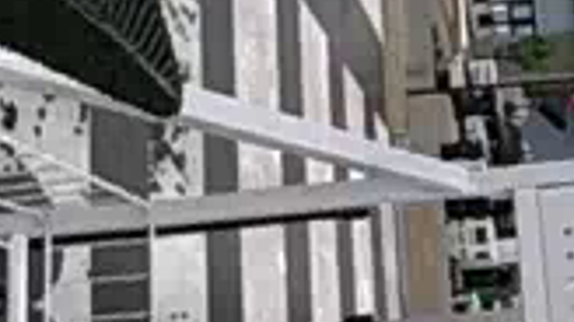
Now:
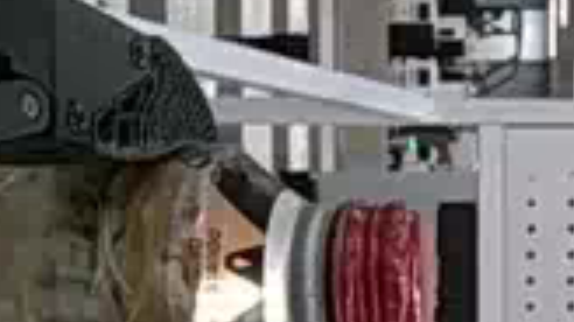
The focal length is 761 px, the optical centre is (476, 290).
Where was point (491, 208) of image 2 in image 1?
[532, 268]
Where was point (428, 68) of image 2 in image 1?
[485, 226]
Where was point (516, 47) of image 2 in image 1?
hidden
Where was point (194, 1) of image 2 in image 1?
[263, 178]
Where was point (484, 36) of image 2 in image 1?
hidden
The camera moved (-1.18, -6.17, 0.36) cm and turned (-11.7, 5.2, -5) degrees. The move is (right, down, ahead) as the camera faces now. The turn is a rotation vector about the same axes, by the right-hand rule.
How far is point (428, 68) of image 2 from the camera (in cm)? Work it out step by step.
In image 1: (485, 226)
Lens distortion: small
Corrected for the turn = (485, 226) rotated by (11.7, -5.2, 5) degrees = (427, 62)
Parallax in y = 62 − 68 = -6 px, too small to triangulate
Depth by eye ≈ 861.2 cm
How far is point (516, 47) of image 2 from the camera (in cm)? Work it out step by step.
In image 1: hidden, so can't triangulate
Depth by eye ≈ 891.7 cm
